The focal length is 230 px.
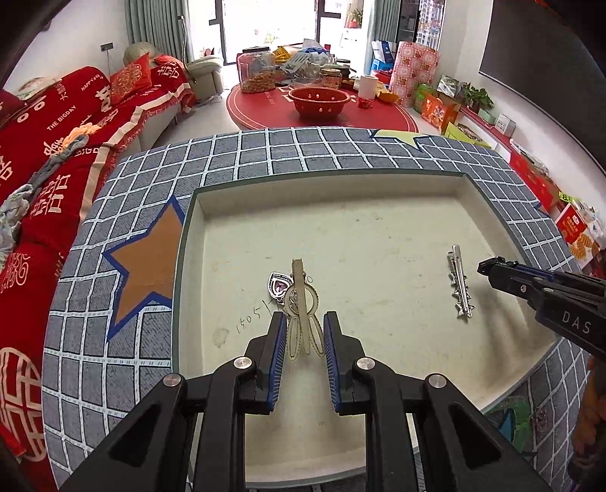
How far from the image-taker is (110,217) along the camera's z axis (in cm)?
21.3

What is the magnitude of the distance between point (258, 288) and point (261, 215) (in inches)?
2.83

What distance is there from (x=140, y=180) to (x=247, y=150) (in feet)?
0.518

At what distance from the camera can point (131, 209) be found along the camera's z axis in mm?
218

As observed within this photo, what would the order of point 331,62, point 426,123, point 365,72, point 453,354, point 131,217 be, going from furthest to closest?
point 365,72, point 426,123, point 331,62, point 131,217, point 453,354

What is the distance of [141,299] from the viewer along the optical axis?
157 mm

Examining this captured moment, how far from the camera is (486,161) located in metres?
0.315

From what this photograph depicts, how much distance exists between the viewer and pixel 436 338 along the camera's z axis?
14.3 cm

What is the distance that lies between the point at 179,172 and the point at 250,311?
217 millimetres

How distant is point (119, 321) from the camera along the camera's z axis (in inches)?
5.68

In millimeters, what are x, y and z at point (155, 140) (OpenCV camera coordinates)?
(-989, -779, 1156)

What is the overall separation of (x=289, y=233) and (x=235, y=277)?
5.8cm

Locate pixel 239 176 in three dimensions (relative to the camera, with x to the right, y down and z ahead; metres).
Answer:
(-0.074, -0.092, 0.241)

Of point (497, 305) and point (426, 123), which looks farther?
point (426, 123)

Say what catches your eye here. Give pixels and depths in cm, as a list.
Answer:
- grey checked cloth [246,151]: 27.7 cm
- heart-shaped pendant [279,286]: 15.8 cm
- silver star-studded barrette [460,282]: 16.2 cm
- tray [379,227]: 19.9 cm

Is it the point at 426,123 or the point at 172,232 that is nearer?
the point at 172,232

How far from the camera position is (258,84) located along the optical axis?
2.523 feet

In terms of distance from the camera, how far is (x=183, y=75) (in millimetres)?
1283
